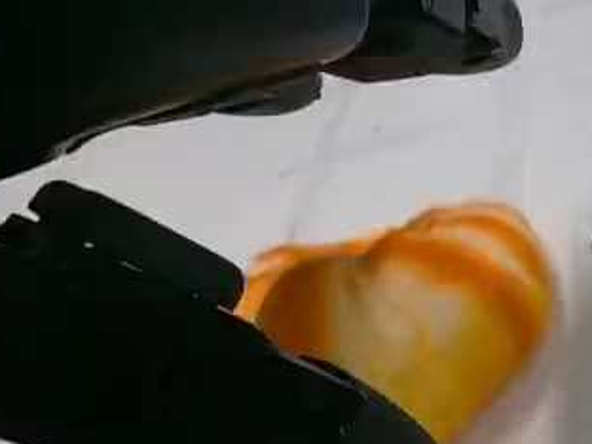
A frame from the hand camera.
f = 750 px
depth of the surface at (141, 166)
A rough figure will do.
18 inches
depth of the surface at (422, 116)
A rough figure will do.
14 inches
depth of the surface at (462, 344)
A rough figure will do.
7 inches
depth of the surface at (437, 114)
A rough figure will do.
14 inches
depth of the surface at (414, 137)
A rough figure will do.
13 inches
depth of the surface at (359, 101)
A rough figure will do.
15 inches
